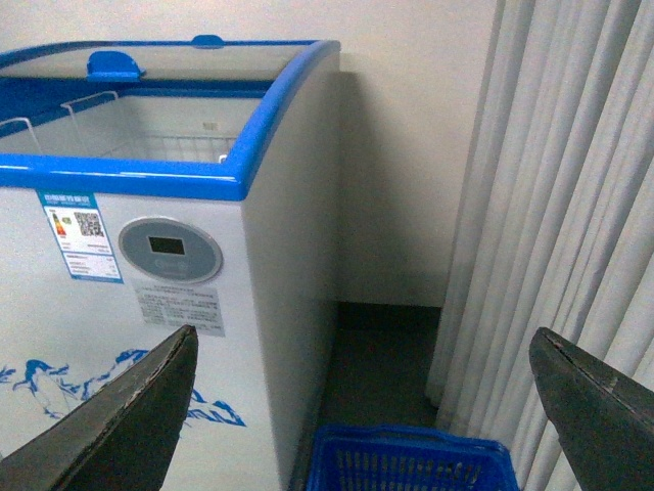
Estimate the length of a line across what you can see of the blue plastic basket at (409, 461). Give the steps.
Real size ≈ 32.7 cm
Edge pixels: (312, 457), (510, 457)
Size in the image = 510 - 312 = 198 px
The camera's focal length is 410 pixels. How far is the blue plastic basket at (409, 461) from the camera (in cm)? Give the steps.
Depth = focal length * real size / size in the image = 410 * 32.7 / 198 = 67.7 cm
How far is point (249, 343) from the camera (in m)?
0.47
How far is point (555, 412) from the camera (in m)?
0.09
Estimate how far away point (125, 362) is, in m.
0.51
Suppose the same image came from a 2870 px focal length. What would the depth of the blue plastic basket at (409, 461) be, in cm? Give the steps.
Depth = focal length * real size / size in the image = 2870 * 32.7 / 198 = 474.0 cm
